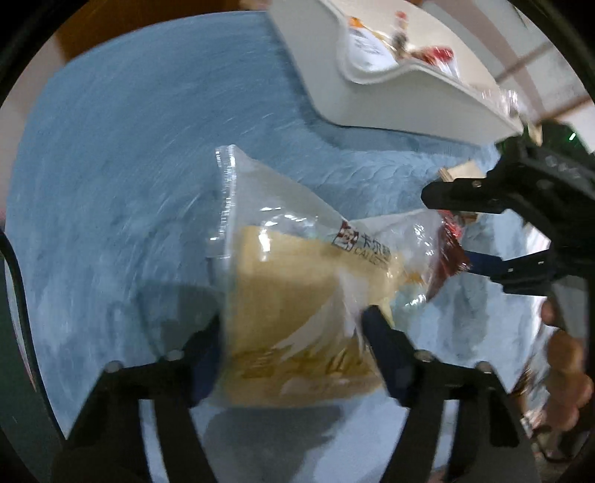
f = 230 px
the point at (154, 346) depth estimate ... 111 millimeters
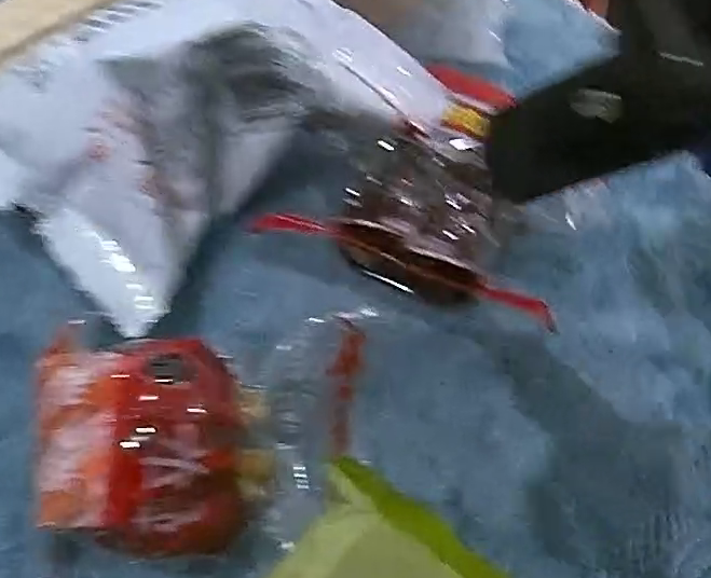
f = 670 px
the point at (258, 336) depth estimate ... 164 millimeters
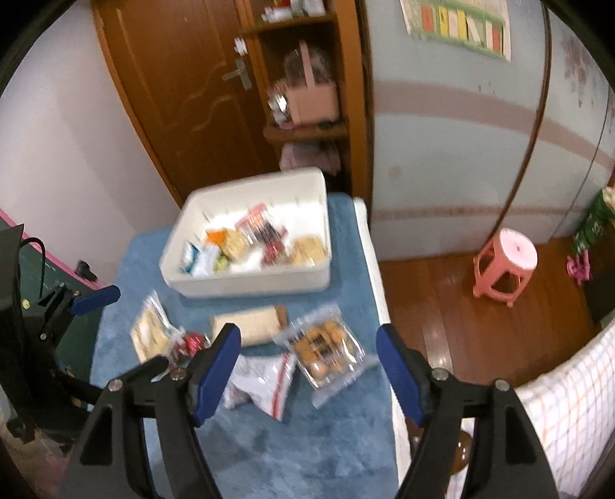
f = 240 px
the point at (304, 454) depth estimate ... 249 millimeters
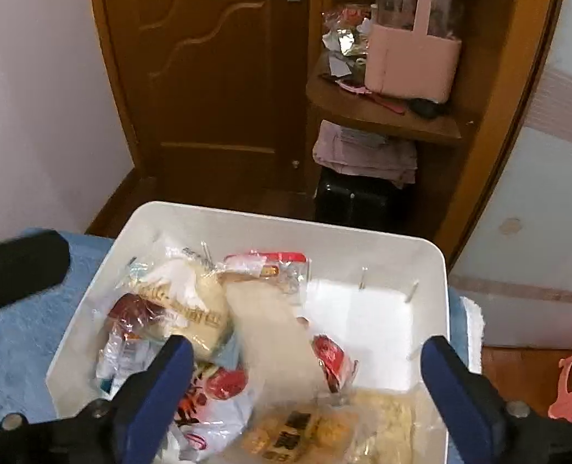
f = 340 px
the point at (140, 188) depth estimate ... 1560 millimeters
